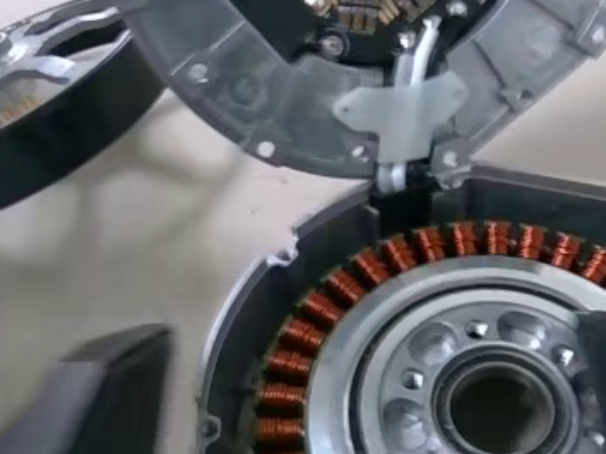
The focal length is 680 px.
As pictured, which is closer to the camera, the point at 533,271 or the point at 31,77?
the point at 533,271

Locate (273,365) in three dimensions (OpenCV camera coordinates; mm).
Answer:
(-5, 23, 111)

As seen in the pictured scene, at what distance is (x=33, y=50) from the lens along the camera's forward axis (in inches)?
6.27

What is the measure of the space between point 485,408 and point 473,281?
0.85 inches

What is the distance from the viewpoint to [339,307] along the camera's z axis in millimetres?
119

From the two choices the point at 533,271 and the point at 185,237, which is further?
the point at 185,237

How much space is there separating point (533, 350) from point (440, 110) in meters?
0.043

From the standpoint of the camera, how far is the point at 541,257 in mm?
119

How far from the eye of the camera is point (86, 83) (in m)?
0.137

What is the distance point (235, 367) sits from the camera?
0.109 m

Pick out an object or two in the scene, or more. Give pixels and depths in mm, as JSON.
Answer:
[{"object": "housing", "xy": [502, 412], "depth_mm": 102}]

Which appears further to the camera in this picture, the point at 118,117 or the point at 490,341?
the point at 118,117

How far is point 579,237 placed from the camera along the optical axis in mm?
120

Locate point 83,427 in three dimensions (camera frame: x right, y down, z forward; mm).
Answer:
(-23, 21, 68)

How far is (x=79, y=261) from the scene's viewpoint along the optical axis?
0.514ft

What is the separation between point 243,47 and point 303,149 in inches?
0.78

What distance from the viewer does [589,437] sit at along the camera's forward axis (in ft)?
0.316

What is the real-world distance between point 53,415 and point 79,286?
0.086 m
